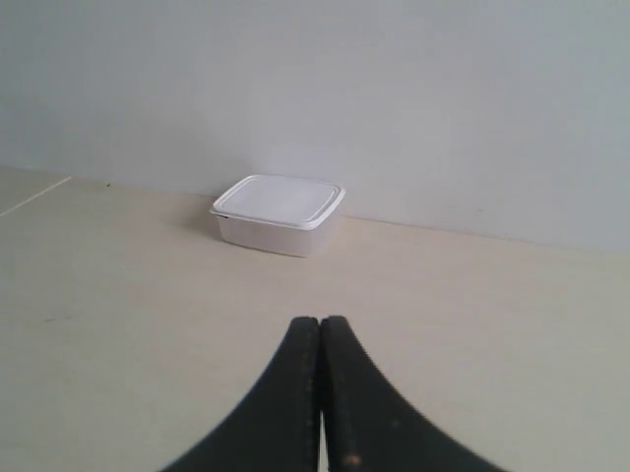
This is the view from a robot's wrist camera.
(1) For my lab report, what is the width of the container at [285, 215]? In cm, please. Roughly is fine.
Solution: 19
(2) Quick one: depth of the container at [285, 215]? In cm, please. Roughly is fine.
Solution: 69
